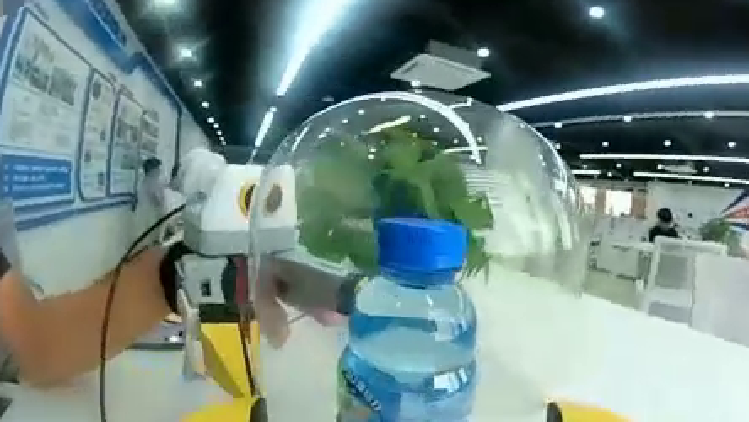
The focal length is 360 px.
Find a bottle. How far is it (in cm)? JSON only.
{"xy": [407, 367], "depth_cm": 14.1}
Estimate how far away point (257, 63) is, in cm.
396.8
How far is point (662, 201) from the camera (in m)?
4.64
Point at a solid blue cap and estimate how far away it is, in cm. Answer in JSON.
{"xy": [415, 243], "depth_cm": 14.6}
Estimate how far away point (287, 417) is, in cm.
31.9
